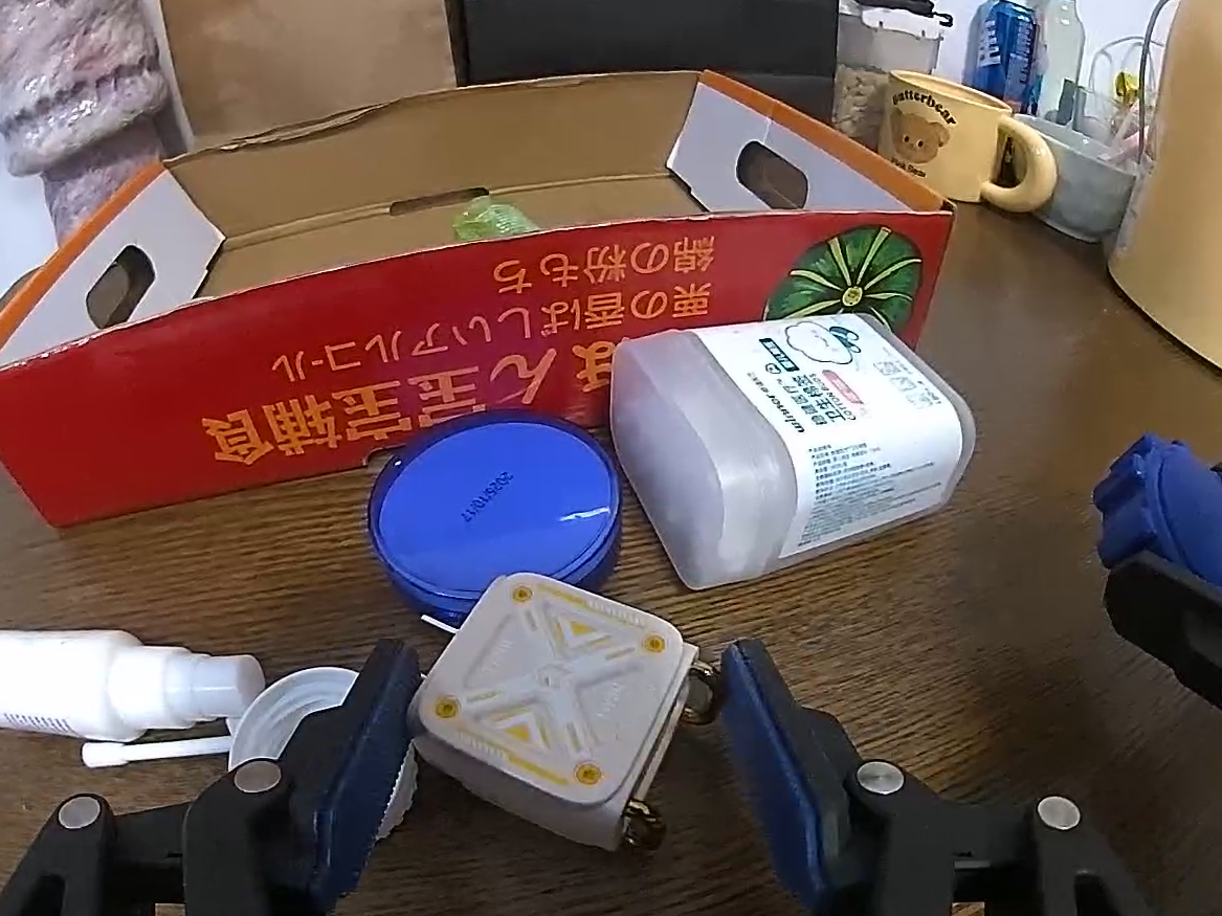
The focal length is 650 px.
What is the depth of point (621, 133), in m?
0.34
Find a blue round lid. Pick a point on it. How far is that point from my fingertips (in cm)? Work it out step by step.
Where the fingertips would meet: pixel (565, 650), depth ~ 13.1 cm
Blue round lid: pixel (496, 516), depth ~ 15.9 cm
Forward = object depth - fingertip depth = 15.9 - 13.1 = 2.8 cm
Right of the fingertips ~ -1.7 cm
Down from the fingertips ~ -2.6 cm
Distance = sqrt(forward**2 + right**2 + down**2) = sqrt(2.8**2 + (-1.7)**2 + (-2.6)**2) = 4.2 cm
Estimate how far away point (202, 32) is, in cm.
31.1
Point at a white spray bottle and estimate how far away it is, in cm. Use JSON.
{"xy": [81, 684], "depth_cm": 11.5}
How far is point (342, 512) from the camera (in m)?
0.18
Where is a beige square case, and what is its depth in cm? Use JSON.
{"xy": [557, 710], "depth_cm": 10.4}
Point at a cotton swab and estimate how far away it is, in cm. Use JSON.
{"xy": [154, 752], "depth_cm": 12.3}
